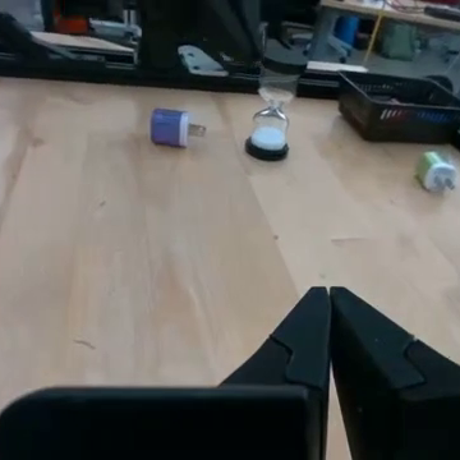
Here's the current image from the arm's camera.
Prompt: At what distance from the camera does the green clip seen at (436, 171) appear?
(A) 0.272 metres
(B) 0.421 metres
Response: B

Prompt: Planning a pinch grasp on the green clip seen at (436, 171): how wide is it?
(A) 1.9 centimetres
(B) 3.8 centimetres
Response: B

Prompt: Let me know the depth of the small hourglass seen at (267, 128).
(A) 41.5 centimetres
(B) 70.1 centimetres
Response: A

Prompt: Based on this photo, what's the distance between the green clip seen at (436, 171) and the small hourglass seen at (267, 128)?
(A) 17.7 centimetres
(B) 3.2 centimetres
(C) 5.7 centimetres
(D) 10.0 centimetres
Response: A

